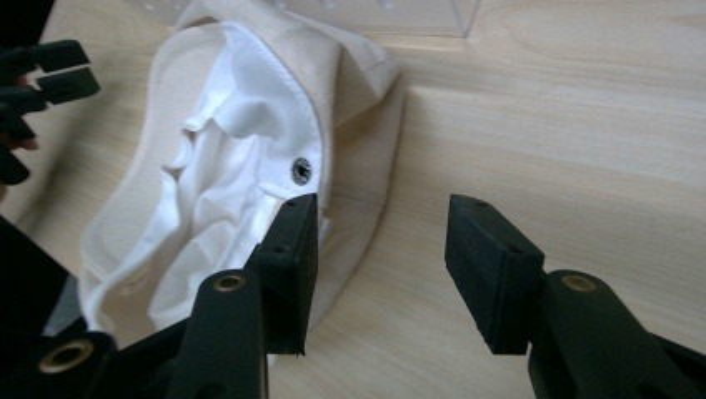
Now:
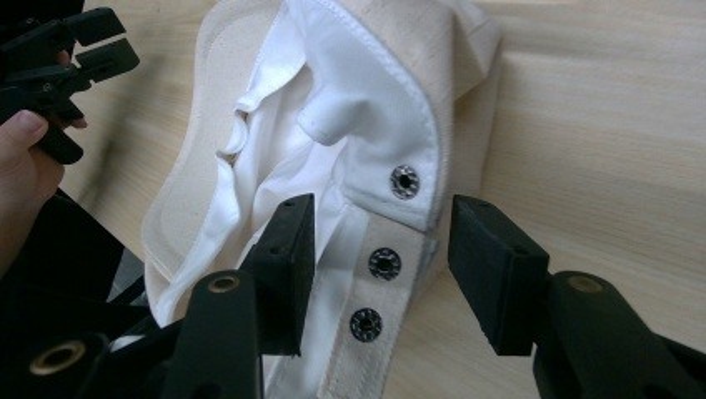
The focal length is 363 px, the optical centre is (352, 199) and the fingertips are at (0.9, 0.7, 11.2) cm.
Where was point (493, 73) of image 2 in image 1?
[393, 100]
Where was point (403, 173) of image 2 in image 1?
[301, 165]
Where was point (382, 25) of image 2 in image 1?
[285, 51]
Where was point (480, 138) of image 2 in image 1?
[385, 152]
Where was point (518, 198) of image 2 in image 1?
[419, 204]
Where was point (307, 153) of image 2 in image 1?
[242, 166]
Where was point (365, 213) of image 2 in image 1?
[272, 199]
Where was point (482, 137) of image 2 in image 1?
[386, 150]
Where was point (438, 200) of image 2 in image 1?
[324, 183]
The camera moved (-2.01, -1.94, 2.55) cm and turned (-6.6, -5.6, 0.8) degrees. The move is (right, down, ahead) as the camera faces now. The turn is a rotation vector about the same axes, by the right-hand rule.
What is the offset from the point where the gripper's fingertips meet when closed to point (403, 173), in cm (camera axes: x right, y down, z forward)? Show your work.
Match in image 1: (301, 165)
Lens distortion: small
Without the rotation = (301, 165) rotated by (6.6, 5.6, -0.8) degrees = (335, 123)
Disparity in x = 335 - 403 = -68 px
Pixels from centre = 335 - 352 = -17 px
Depth = (focal length * move right - pixels from centre * move ahead) / disparity = (363 * (-2.01) - (-17) * 2.55) / (-68) = (-729.63 - (-43.35)) / (-68) = -686.28 / (-68) = 10.1 cm
Right of the camera = (x - centre x) * depth / focal length = (403 - 352) * 10.1 / 363 = 1.4 cm
Down from the camera = (y - centre y) * depth / focal length = (173 - 199) * 10.1 / 363 = -0.7 cm
From the fingertips = (right, down, depth) - fingertips = (1.4, -0.7, 10.1) - (0.9, 0.7, 11.2) = (0.5, -1.4, -1.1) cm
Between the fingers? maybe
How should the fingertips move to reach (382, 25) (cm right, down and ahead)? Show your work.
Match in image 1: (285, 51)
Lens distortion: small
Without the rotation = (285, 51) rotated by (6.6, 5.6, -0.8) degrees = (316, 3)
Disparity in x = 316 - 382 = -66 px
Pixels from centre = 316 - 352 = -36 px
Depth = (focal length * move right - pixels from centre * move ahead) / disparity = (363 * (-2.01) - (-36) * 2.55) / (-66) = (-729.63 - (-91.8)) / (-66) = -637.83 / (-66) = 9.7 cm
Right of the camera = (x - centre x) * depth / focal length = (382 - 352) * 9.7 / 363 = 0.8 cm
Down from the camera = (y - centre y) * depth / focal length = (25 - 199) * 9.7 / 363 = -4.6 cm
From the fingertips = (right, down, depth) - fingertips = (0.8, -4.6, 9.7) - (0.9, 0.7, 11.2) = (-0.1, -5.3, -1.5) cm
Between the fingers? no
